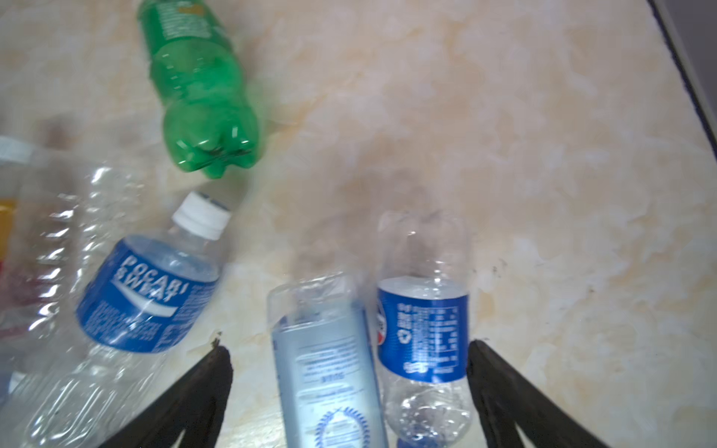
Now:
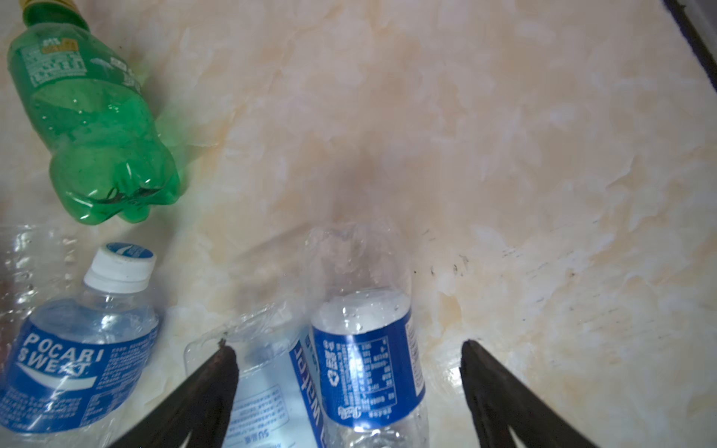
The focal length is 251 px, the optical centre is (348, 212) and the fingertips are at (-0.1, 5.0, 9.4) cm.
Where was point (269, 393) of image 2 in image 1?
[346, 341]
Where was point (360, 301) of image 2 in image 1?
[433, 277]
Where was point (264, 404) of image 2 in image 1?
[342, 350]
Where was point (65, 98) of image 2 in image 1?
[189, 55]
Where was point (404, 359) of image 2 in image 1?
[464, 330]
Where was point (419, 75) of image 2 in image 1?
[483, 102]
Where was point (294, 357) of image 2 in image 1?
[366, 316]
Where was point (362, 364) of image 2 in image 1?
[434, 326]
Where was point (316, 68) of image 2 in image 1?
[394, 76]
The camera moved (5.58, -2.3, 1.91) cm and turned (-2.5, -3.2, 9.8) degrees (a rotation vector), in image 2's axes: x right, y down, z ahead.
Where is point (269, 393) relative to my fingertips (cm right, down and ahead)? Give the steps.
In image 1: (346, 341)
Lens distortion: small
Corrected for the turn = (346, 341) rotated by (2.5, 3.2, -9.8) degrees = (381, 325)
Shift in x = 381 - 269 = 112 px
Pixels from centre = 381 - 348 = 33 px
Depth = (focal length * move right - pixels from centre * move ahead) / shift = (251 * 5.58 - 33 * 1.91) / 112 = (1400.58 - 63.03) / 112 = 1337.55 / 112 = 11.9 cm
Right of the camera ≈ -3.8 cm
Down from the camera ≈ 8.0 cm
From the fingertips = (right, down, depth) - fingertips = (-3.8, 8.0, 11.9) - (-0.1, 5.0, 9.4) = (-3.7, 3.0, 2.5) cm
Is that point where the fingertips would close? no
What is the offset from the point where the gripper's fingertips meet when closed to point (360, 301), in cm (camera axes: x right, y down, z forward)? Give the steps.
In image 1: (433, 277)
Lens distortion: small
Corrected for the turn = (433, 277) rotated by (2.5, 3.2, -9.8) degrees = (457, 250)
Shift in x = 457 - 360 = 97 px
Pixels from centre = 457 - 348 = 109 px
Depth = (focal length * move right - pixels from centre * move ahead) / shift = (251 * 5.58 - 109 * 1.91) / 97 = (1400.58 - 208.19) / 97 = 1192.39 / 97 = 12.3 cm
Right of the camera ≈ 0.6 cm
Down from the camera ≈ 4.1 cm
From the fingertips = (right, down, depth) - fingertips = (0.6, 4.1, 12.3) - (-0.1, 5.0, 9.4) = (0.7, -0.9, 2.9) cm
Is that point where the fingertips would close? no
